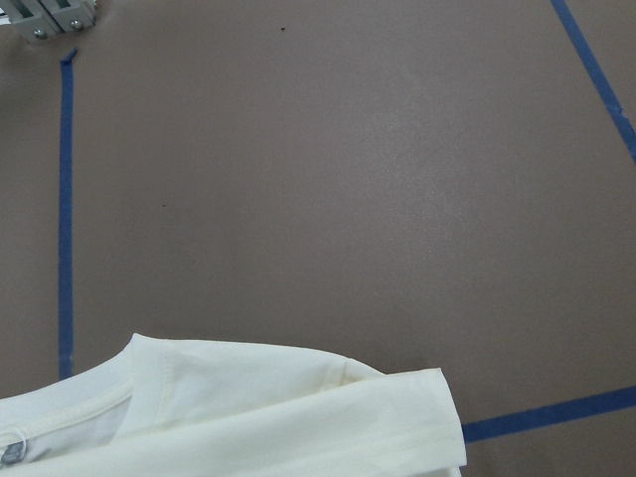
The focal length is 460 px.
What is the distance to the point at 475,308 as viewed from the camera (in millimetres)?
280

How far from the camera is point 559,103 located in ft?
1.067

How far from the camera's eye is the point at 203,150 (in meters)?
0.343

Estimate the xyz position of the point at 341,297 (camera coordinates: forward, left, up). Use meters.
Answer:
(0.292, -0.014, -0.039)

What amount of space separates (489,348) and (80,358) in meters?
0.255

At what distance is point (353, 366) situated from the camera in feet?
0.891

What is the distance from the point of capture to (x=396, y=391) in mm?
259

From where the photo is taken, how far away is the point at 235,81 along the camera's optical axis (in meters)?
0.364

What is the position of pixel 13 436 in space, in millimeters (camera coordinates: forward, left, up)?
(279, 187, -122)

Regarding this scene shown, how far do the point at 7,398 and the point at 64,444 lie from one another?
5.2cm

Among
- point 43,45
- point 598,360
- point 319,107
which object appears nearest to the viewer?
point 598,360

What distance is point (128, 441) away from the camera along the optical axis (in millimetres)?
272

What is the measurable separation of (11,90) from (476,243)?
0.393 metres

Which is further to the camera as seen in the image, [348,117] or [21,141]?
[21,141]

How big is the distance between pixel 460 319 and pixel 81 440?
0.785 feet

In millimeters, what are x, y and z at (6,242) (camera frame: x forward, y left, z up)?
(332, 227, -4)

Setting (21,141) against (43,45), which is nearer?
(21,141)

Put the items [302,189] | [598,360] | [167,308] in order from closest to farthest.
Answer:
[598,360] → [167,308] → [302,189]

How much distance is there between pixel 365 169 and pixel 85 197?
0.676ft

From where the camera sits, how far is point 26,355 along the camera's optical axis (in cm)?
30.0

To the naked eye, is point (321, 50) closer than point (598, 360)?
No

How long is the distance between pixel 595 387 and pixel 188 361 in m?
0.239

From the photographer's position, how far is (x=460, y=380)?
26.7 centimetres
